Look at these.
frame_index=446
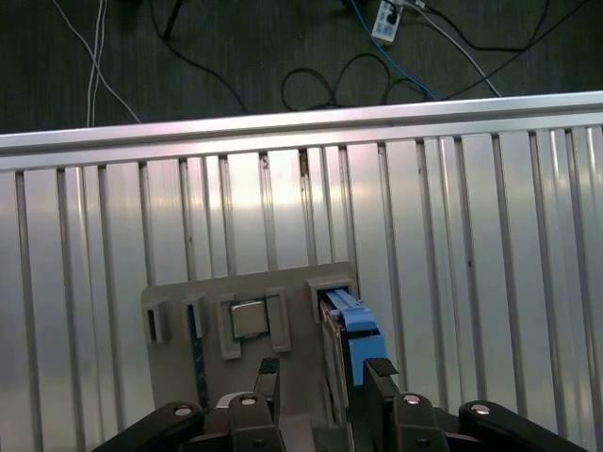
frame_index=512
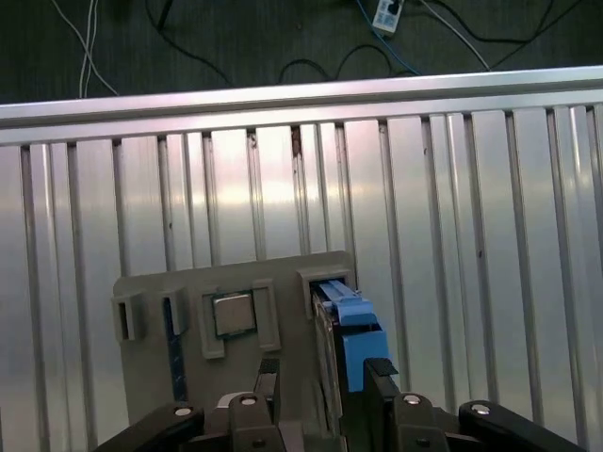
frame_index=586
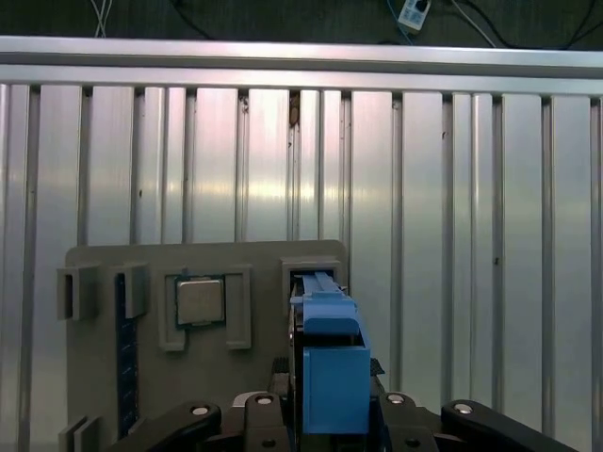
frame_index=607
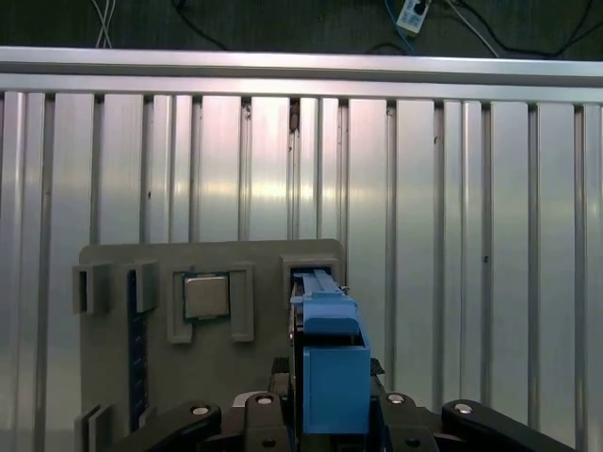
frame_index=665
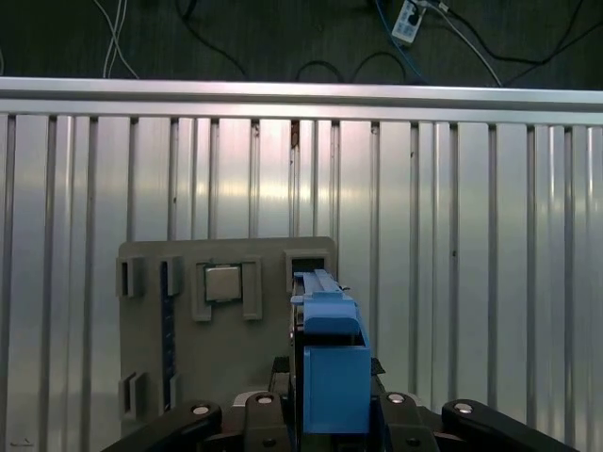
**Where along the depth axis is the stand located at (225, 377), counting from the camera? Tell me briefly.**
It's 35.5 cm away.

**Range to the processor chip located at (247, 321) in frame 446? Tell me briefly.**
35.1 cm from the camera.

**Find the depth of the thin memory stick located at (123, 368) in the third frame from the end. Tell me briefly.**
Around 25.4 cm.

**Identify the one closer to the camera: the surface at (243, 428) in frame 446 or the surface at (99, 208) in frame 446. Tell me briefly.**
The nearer one is the surface at (243, 428) in frame 446.

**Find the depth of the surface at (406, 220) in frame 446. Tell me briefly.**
About 37.9 cm.

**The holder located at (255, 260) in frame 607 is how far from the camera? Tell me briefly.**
29.3 cm from the camera.

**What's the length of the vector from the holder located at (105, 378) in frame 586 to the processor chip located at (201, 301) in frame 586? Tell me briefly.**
Just about 9.3 cm.

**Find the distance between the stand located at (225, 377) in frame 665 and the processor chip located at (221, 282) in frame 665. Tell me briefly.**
About 9.1 cm apart.

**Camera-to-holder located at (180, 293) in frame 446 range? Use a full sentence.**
The holder located at (180, 293) in frame 446 sits about 35.8 cm away.

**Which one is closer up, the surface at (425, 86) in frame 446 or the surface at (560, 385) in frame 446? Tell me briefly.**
The closer one is the surface at (560, 385) in frame 446.

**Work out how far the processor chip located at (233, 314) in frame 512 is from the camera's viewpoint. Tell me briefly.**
Estimated at 31.3 cm.

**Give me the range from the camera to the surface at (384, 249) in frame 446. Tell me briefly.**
Somewhere near 37.6 cm.

